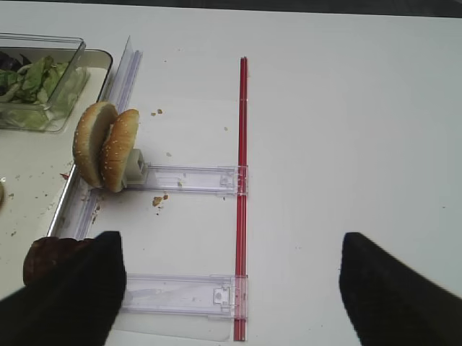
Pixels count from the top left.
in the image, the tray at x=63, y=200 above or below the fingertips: above
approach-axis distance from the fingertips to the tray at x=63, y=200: 23.3 centimeters
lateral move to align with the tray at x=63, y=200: left: 17.5 centimeters
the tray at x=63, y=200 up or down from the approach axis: down
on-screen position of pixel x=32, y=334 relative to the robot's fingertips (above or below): below
